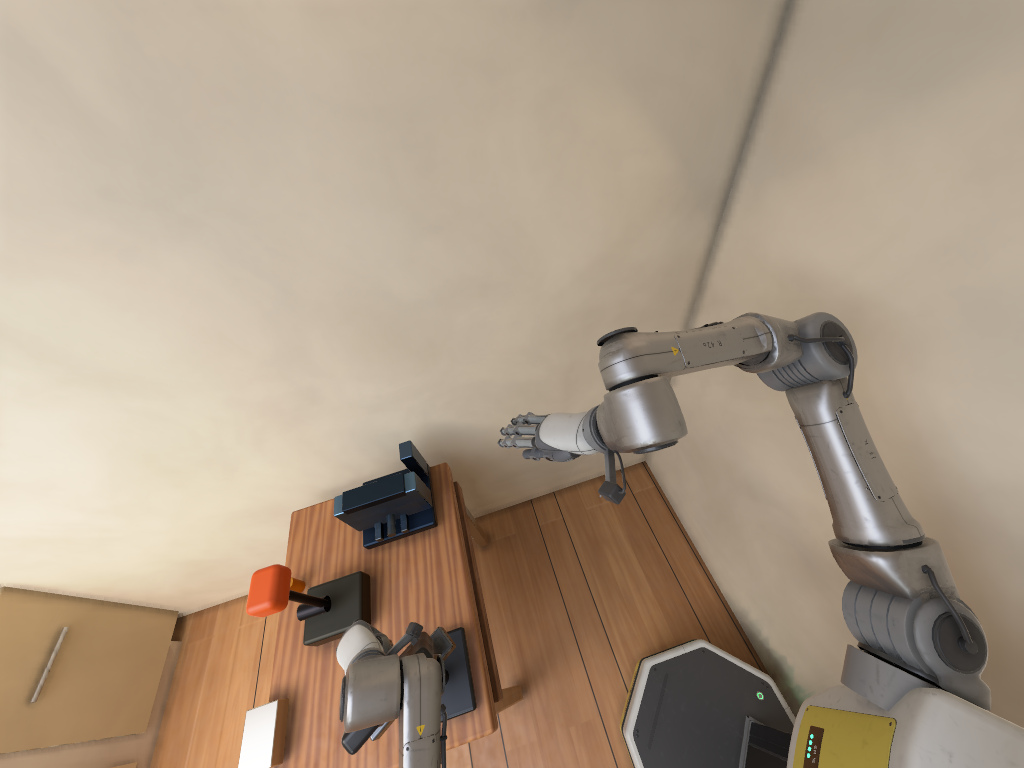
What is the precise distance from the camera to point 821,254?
704 millimetres

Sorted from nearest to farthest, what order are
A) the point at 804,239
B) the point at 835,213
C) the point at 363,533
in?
1. the point at 835,213
2. the point at 804,239
3. the point at 363,533

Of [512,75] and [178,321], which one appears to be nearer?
[512,75]

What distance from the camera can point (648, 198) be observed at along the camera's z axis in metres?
0.83

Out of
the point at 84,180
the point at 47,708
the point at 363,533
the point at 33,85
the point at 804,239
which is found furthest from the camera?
the point at 47,708

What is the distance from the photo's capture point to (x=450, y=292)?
2.844ft

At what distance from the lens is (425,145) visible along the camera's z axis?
0.63 m

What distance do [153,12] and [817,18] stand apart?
970 millimetres

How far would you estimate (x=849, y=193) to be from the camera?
2.049ft

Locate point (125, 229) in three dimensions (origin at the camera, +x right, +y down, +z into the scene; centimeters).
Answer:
(-64.9, -26.0, 60.6)

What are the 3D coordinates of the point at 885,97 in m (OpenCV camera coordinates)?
(0.559, -0.429, 0.539)

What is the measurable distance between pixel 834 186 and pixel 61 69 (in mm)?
1172

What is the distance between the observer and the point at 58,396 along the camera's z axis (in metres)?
0.79

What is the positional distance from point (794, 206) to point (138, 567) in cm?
237.5

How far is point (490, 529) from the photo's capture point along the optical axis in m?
1.89

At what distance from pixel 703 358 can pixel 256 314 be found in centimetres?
86.2

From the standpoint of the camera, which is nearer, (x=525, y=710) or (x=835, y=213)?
(x=835, y=213)

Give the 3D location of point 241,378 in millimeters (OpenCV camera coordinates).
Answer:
(-665, -14, 886)

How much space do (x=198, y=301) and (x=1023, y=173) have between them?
1285mm

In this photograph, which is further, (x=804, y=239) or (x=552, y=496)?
(x=552, y=496)

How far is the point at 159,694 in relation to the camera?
1615 millimetres

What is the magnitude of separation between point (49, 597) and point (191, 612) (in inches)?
24.57

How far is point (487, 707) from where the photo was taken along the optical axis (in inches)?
33.59
